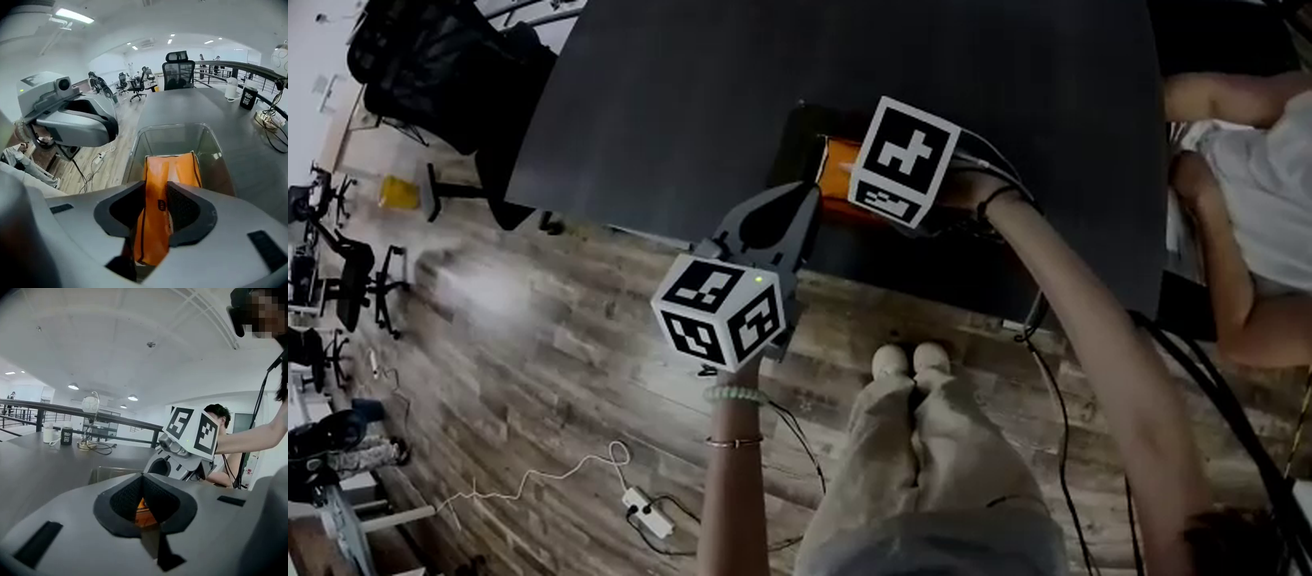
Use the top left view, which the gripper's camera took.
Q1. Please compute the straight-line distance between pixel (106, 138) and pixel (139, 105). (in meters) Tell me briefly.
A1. Just about 2.74 m.

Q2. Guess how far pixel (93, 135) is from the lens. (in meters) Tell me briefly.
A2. Roughly 0.07 m from the viewpoint.

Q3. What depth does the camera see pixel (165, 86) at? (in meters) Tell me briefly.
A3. 1.20 m, roughly.

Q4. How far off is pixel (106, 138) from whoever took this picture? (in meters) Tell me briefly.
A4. Its depth is about 0.08 m.

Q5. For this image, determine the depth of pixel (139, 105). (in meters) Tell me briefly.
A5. It's 2.55 m away.

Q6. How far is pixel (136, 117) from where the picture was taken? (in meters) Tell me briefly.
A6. Estimated at 2.10 m.

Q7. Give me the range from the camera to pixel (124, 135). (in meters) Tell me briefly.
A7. Estimated at 1.76 m.

